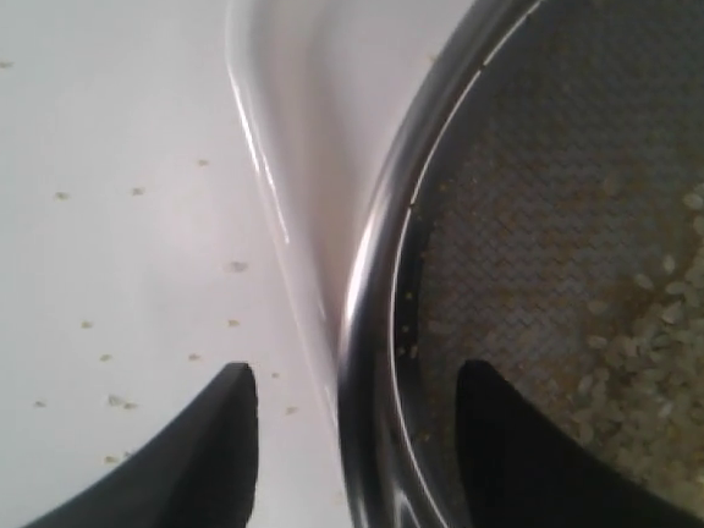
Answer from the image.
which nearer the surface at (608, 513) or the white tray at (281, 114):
the surface at (608, 513)
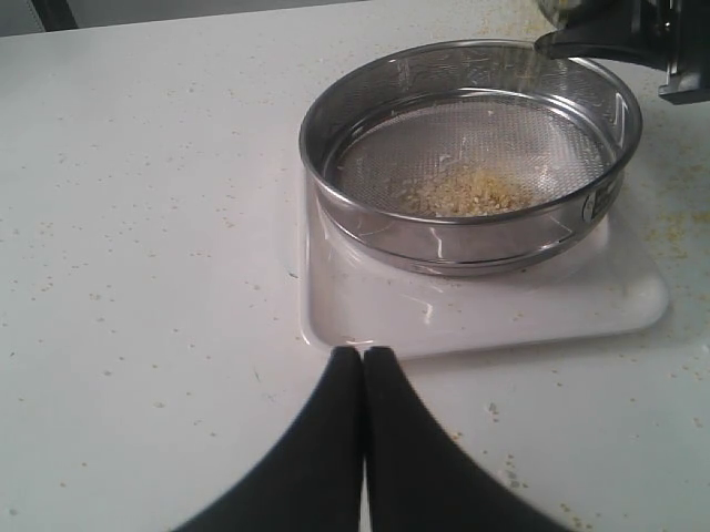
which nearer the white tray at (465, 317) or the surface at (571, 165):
the white tray at (465, 317)
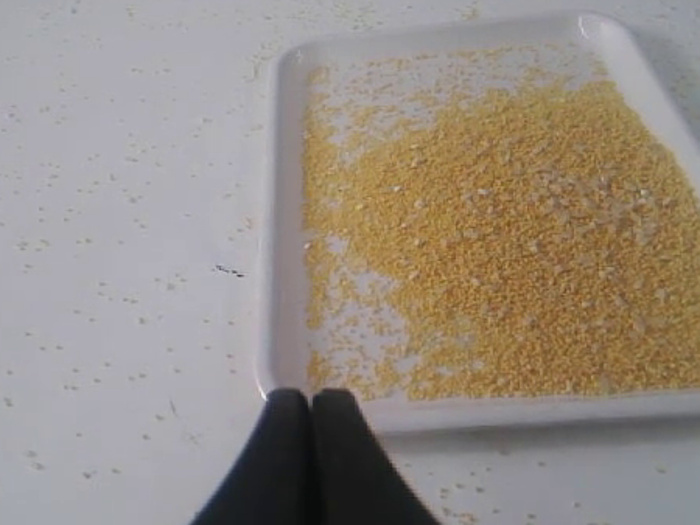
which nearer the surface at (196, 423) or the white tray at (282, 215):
the surface at (196, 423)
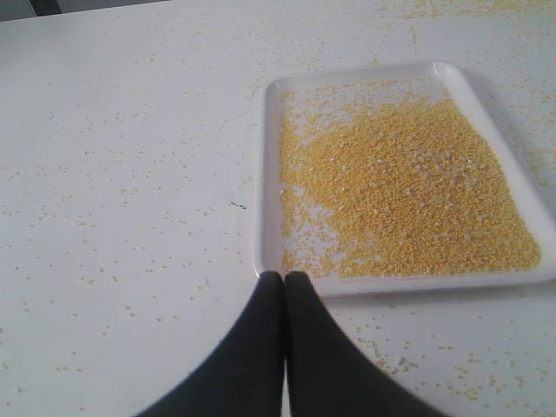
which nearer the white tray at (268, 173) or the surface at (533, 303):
the surface at (533, 303)
